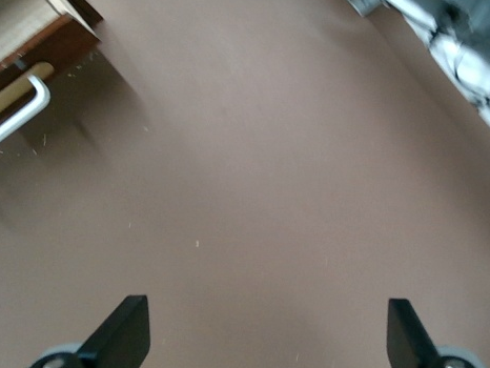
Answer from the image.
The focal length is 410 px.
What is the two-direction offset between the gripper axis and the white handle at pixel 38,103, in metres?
To line the gripper up with the white handle at pixel 38,103 in its own frame, it should move 0.28 m left and 0.09 m up.
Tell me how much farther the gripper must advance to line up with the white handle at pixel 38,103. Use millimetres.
Around 305 mm to go.
